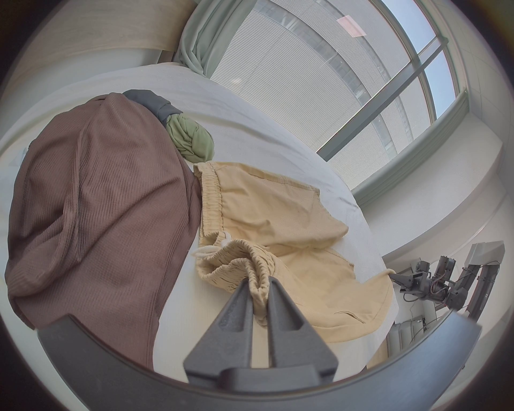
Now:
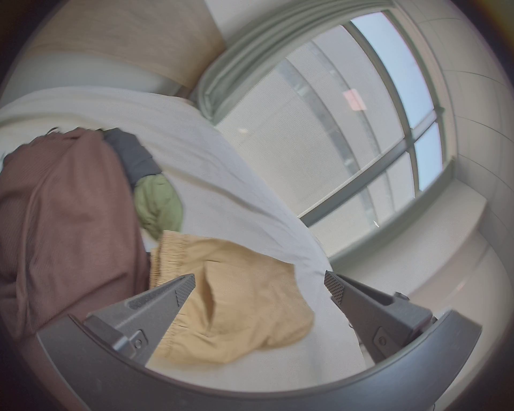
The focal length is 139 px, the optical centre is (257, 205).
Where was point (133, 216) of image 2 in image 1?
[172, 143]
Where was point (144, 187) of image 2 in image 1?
[174, 121]
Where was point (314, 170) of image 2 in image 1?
[322, 102]
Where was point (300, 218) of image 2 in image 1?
[317, 152]
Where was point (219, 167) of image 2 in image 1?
[228, 109]
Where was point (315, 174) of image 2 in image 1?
[324, 106]
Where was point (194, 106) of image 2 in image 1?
[183, 66]
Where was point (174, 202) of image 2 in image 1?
[202, 129]
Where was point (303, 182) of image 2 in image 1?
[313, 115]
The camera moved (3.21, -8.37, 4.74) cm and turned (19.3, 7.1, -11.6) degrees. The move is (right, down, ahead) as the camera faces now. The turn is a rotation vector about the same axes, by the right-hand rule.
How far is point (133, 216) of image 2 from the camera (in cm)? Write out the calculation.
Same point in image 1: (172, 143)
Lens distortion: too large to triangulate
Estimated depth ≈ 16.8 cm
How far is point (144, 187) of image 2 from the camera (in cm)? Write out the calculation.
Same point in image 1: (174, 121)
Lens distortion: too large to triangulate
Estimated depth ≈ 19.5 cm
